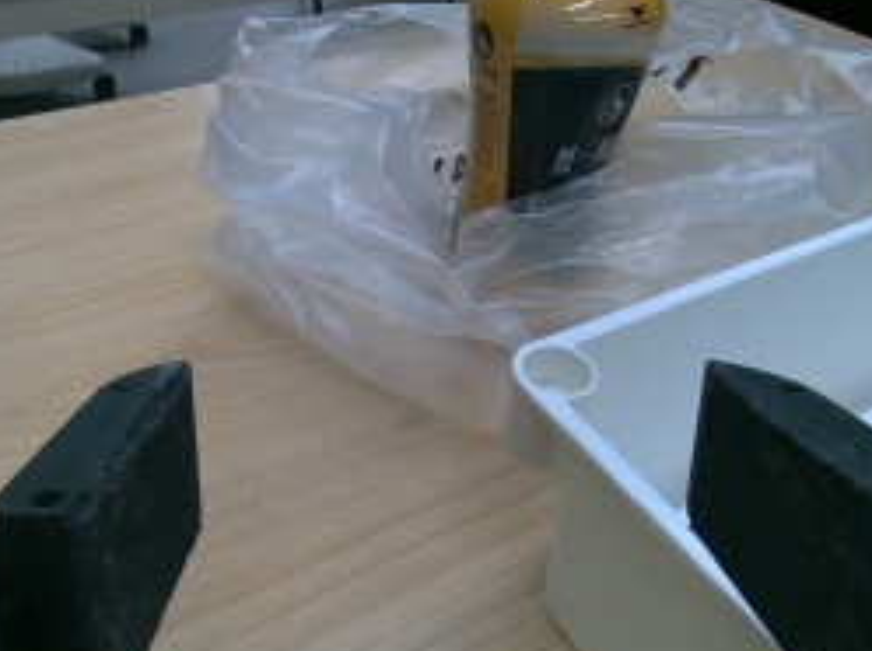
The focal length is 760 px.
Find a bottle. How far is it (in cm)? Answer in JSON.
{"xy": [569, 1], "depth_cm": 20.9}
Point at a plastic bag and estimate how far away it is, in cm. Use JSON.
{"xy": [800, 127], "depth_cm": 21.0}
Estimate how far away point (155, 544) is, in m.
0.087
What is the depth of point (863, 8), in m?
1.159
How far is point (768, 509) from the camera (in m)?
0.086
